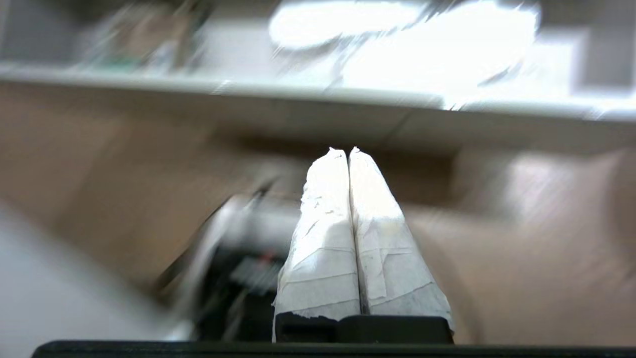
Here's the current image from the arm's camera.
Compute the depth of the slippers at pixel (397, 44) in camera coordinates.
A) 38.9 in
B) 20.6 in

B

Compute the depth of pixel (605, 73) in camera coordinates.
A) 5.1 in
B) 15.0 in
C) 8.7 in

B

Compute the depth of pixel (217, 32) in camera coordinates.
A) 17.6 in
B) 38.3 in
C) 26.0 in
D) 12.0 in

C

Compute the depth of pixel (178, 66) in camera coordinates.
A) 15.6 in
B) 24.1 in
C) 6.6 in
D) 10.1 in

B

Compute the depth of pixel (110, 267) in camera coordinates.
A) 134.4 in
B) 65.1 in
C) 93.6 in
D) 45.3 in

D

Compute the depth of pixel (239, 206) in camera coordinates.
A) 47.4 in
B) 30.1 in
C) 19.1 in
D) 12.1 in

B

